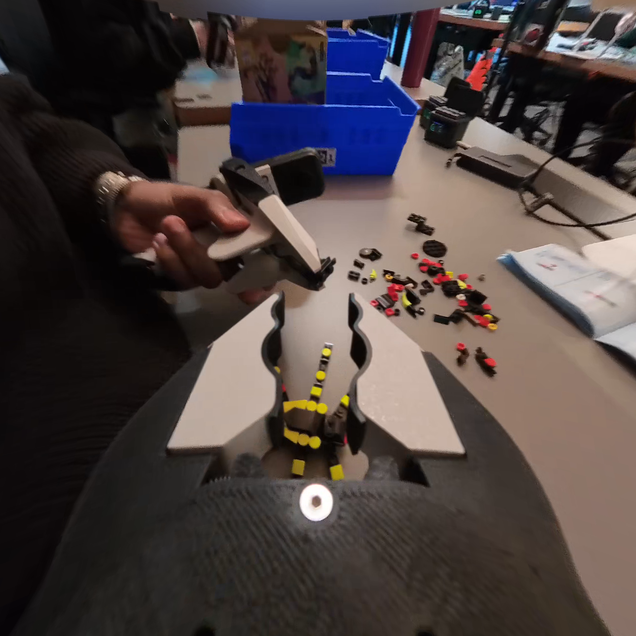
more distant: the open booklet seen at (578, 285) or point (170, 131) ... Point (170, 131)
more distant: the box seen at (282, 65) or the grey table seen at (530, 411) ... The box
more distant: point (2, 215) or point (256, 392) ... Point (2, 215)
more distant: point (541, 439) or point (428, 253) ... Point (428, 253)
